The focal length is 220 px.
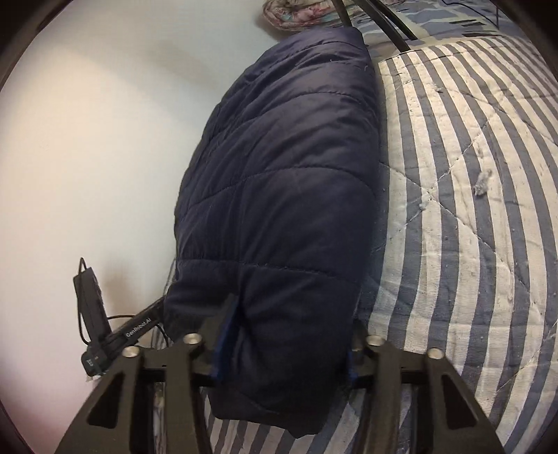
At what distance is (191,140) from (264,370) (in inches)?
19.90

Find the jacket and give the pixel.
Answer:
[286, 182]

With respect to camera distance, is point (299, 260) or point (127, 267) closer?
point (299, 260)

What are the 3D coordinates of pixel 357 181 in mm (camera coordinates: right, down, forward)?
(31, -24, 81)

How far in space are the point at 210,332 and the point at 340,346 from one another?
51 millimetres

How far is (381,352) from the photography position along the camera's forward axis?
0.200 ft

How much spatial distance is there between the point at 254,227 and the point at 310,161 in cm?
3.9

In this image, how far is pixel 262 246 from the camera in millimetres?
95

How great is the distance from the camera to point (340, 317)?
0.243ft

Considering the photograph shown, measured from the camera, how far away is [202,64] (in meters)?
0.449

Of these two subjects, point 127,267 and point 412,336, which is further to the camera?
point 127,267

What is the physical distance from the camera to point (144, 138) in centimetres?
36.0

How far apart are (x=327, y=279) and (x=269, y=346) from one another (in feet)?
0.121

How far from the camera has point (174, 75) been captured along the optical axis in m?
0.395

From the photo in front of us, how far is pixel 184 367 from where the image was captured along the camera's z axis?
5.3cm

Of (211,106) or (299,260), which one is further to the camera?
(211,106)

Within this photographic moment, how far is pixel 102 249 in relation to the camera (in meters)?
0.300

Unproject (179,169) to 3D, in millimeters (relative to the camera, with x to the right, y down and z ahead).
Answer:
(-222, -158, 418)
